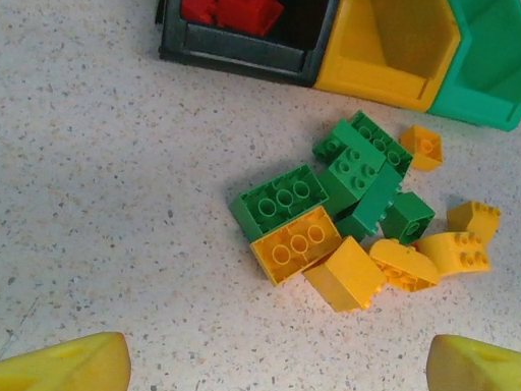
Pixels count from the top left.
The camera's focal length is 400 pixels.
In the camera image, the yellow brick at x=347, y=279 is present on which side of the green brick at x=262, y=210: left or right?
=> Right.
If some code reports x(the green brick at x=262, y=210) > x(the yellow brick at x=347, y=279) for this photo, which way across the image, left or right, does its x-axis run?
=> Left.
